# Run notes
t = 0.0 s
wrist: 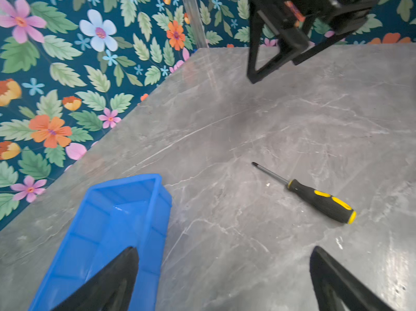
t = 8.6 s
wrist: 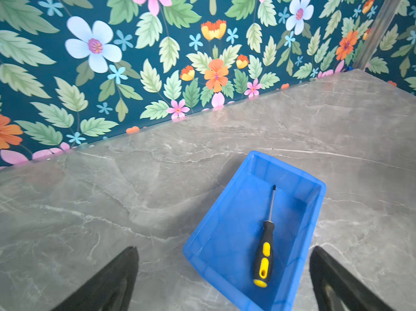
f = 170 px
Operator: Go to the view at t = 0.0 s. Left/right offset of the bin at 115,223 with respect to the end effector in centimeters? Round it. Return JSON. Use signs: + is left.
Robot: {"left_cm": 19}
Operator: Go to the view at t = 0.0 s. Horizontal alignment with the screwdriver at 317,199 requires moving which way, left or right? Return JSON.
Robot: {"answer": "right"}
